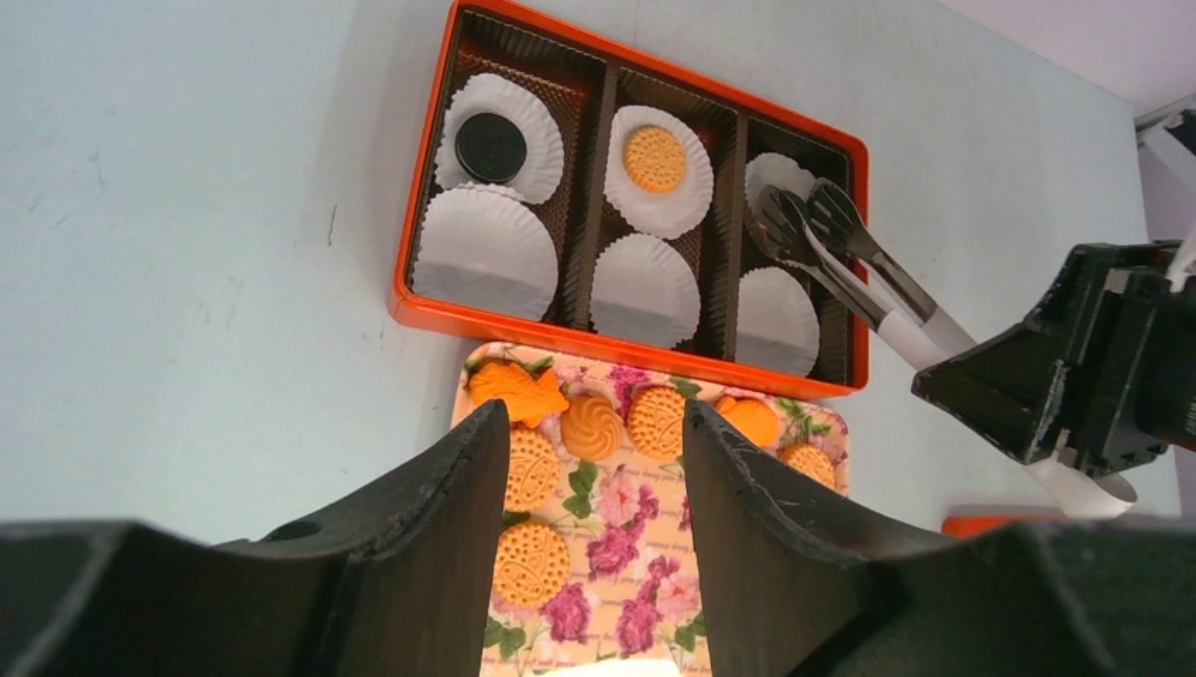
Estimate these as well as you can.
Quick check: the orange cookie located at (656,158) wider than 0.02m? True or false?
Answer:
true
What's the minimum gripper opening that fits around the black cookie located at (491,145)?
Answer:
approximately 0.045m
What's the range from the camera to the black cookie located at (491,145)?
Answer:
approximately 0.389m
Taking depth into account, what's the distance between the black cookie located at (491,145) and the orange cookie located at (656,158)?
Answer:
approximately 0.121m
